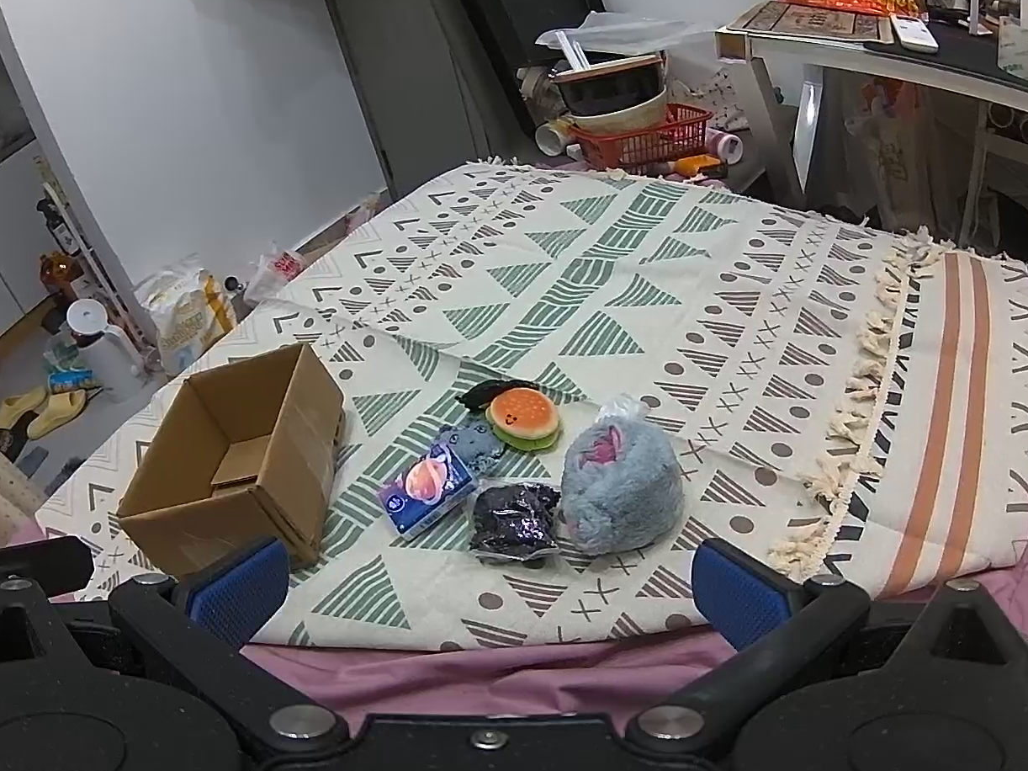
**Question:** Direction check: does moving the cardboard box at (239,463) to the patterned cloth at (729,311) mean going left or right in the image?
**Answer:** right

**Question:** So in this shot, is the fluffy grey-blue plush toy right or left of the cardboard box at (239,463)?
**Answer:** right

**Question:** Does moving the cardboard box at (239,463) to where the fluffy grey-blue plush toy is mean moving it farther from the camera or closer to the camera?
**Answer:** closer

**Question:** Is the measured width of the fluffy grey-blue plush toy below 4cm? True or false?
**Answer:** false

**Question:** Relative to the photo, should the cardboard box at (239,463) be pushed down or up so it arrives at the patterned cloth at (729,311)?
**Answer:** up

